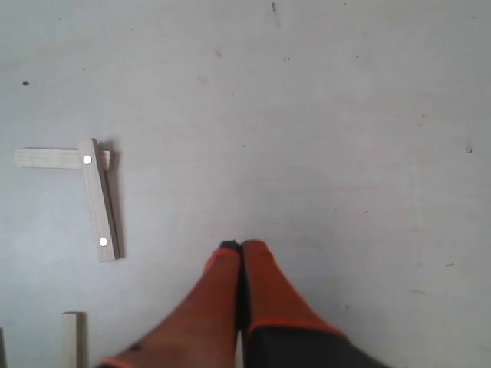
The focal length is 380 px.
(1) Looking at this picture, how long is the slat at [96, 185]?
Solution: 10.9 cm
